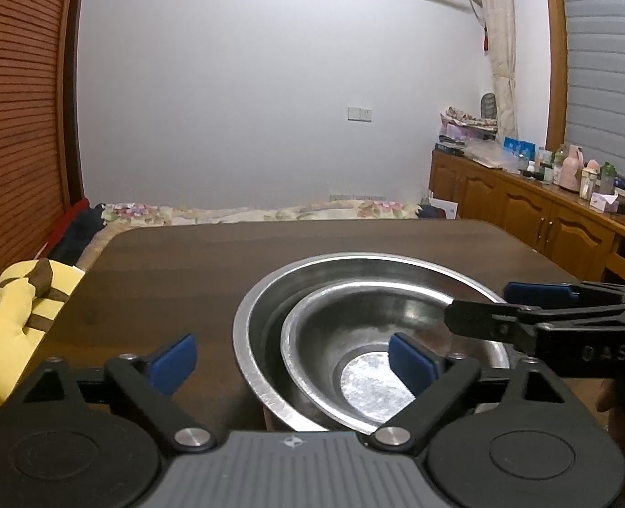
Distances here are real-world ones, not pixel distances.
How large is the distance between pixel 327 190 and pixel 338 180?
10.4 cm

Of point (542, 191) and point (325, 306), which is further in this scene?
point (542, 191)

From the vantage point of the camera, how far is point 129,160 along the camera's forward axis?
191.1 centimetres

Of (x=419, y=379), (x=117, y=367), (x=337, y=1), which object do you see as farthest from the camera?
(x=337, y=1)

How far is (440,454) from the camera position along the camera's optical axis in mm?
53

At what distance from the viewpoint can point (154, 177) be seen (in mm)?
2000

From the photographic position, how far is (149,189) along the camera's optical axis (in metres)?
2.023

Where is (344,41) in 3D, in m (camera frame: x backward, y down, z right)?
(-1.881, -1.384, 0.224)

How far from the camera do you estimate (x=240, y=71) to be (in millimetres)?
1845

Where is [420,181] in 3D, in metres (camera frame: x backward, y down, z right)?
(-2.384, -0.540, 0.806)

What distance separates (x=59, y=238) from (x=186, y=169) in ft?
4.157

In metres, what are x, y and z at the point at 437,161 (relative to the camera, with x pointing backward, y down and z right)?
(-2.247, -0.658, 0.900)

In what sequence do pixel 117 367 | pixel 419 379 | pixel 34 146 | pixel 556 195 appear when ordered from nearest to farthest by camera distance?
pixel 117 367
pixel 419 379
pixel 34 146
pixel 556 195

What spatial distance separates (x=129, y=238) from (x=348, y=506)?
1.636ft

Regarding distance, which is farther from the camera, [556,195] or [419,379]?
[556,195]

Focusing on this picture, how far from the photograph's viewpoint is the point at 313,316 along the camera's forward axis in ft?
0.668

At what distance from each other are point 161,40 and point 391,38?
1511 millimetres

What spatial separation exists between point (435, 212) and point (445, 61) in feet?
4.515

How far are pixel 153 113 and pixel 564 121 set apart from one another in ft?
8.367

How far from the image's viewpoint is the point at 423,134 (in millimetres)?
2243

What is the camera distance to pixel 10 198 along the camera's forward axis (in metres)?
0.641

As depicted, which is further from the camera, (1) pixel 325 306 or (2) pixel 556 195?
(2) pixel 556 195

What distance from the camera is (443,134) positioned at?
7.243ft
